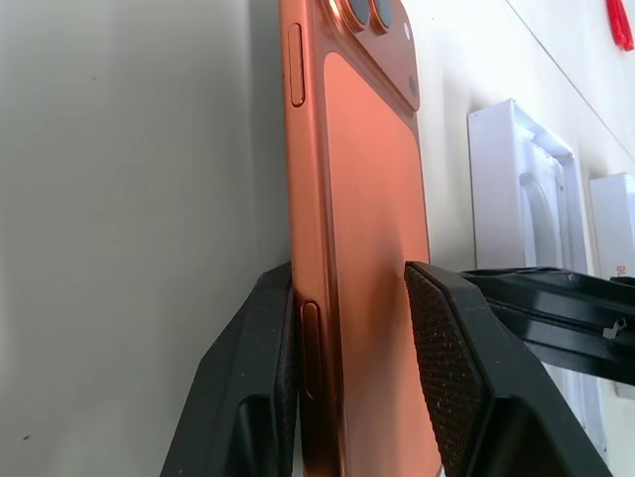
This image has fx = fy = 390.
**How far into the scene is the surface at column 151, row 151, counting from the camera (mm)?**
88 mm

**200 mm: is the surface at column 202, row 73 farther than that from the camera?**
No

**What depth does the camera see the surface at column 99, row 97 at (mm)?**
82 mm

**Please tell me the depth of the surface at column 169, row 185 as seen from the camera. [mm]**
89 mm

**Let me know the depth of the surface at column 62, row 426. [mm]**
71 mm

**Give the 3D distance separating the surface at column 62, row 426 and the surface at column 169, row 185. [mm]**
52 mm

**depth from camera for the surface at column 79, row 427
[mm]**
73 mm

